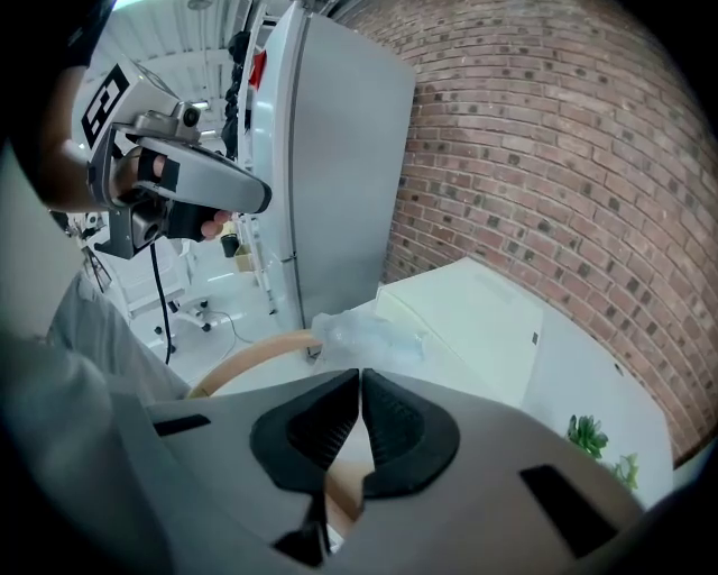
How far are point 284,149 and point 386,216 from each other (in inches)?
21.15

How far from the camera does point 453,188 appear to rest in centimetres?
59.3

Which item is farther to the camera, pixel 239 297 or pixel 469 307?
pixel 239 297

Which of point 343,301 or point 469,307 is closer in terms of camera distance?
point 469,307

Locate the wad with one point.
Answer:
[365, 336]

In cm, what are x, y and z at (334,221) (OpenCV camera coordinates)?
(-9.6, -24.5, 62.5)

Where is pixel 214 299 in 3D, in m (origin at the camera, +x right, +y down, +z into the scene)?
(-1.289, 0.125, 1.233)

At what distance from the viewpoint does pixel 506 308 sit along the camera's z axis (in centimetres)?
26.1

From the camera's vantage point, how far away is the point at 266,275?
1030mm

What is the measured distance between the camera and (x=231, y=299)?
49.95 inches

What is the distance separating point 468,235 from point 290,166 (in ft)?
2.28

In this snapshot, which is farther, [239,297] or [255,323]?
[239,297]

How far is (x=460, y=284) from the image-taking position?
30.4 centimetres

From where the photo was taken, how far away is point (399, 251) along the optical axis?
0.93 meters

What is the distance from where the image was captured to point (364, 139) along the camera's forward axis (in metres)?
0.50

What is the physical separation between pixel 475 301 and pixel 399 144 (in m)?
0.73

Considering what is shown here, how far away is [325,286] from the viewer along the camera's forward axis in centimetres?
77.5

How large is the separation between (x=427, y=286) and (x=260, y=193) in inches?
10.60
